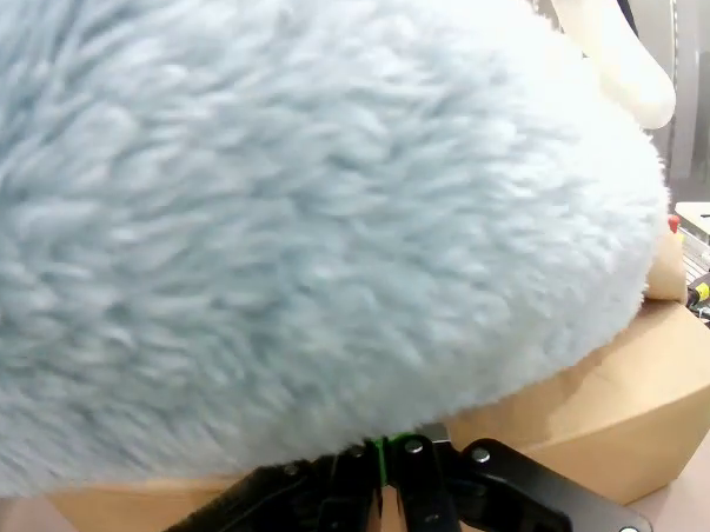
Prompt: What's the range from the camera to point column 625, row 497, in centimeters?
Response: 18.4 cm from the camera.

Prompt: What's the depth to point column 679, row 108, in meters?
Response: It's about 2.427 m away.

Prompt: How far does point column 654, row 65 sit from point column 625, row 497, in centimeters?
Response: That's roughly 61.1 cm.

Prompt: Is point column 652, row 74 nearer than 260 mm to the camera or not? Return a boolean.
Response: False

